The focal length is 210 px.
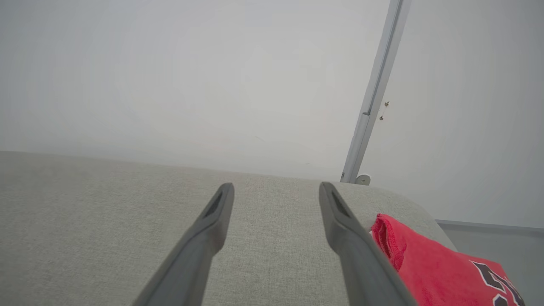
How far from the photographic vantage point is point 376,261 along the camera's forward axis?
0.063 meters

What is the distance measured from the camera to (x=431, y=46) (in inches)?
18.32

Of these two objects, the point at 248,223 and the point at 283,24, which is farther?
the point at 283,24

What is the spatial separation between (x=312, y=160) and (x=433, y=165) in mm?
395

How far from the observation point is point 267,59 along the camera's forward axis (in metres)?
0.452

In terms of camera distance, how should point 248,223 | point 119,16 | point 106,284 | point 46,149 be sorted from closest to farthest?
point 106,284 → point 248,223 → point 119,16 → point 46,149

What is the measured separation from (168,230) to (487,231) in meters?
1.131

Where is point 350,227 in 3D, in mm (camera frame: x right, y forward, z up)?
(29, 76, -28)

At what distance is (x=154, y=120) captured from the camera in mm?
521

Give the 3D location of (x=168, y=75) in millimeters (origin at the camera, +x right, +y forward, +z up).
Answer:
(-233, 468, 169)

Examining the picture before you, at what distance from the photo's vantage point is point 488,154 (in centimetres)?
61.4

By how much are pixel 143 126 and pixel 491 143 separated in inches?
38.81

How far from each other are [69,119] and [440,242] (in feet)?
2.751

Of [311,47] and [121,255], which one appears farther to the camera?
[311,47]

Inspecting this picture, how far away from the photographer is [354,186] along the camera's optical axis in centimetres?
43.0

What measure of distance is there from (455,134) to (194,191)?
0.705m

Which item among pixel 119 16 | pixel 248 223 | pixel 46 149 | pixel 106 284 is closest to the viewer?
pixel 106 284

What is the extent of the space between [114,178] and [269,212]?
28.1 cm

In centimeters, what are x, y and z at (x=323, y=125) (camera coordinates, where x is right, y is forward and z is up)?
(13.3, 53.1, 6.3)

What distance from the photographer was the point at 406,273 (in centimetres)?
20.7

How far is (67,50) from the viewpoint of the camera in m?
0.438

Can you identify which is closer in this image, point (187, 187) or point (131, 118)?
point (187, 187)

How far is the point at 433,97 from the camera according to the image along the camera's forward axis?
20.81 inches
